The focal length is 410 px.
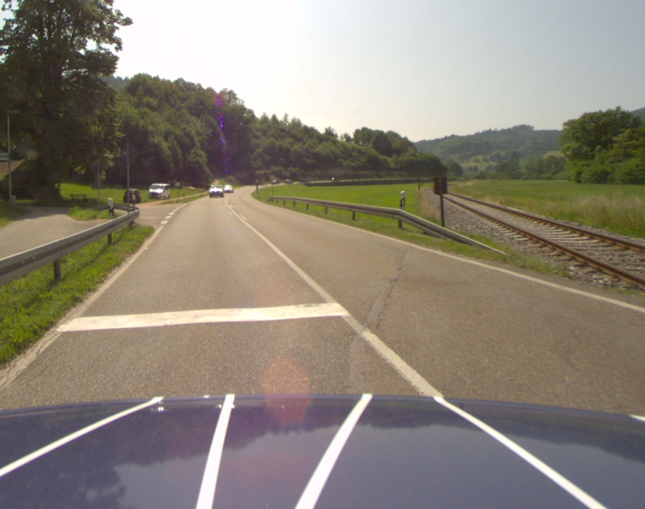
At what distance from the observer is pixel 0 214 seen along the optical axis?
56.3ft

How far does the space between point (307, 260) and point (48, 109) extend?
36.7 meters

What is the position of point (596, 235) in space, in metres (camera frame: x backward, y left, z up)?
(-15.23, -8.30, 0.78)

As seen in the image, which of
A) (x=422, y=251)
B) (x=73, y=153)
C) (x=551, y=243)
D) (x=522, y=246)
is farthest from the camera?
(x=73, y=153)

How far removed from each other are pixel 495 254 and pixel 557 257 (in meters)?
1.37

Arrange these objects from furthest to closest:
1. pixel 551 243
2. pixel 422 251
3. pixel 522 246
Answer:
pixel 551 243
pixel 522 246
pixel 422 251

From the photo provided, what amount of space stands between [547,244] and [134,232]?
1251 centimetres

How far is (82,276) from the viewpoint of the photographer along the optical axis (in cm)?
694

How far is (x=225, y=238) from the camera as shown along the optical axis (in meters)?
12.4

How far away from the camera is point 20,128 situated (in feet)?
97.3

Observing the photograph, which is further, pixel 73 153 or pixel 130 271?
pixel 73 153

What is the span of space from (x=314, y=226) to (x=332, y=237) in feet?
10.6

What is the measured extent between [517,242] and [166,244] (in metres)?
10.2

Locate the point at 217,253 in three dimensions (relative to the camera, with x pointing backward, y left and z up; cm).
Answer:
(-991, 270, 1)

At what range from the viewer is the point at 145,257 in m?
9.39

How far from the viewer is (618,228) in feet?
53.4

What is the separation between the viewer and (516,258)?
9797 mm

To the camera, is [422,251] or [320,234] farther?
[320,234]

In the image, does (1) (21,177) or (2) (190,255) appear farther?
(1) (21,177)

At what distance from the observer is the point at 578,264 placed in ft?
31.8

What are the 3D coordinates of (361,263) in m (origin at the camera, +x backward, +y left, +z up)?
(-8.70, -0.66, -0.15)

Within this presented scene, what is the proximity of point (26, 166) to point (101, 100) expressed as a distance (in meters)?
10.3

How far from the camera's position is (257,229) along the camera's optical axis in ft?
49.2
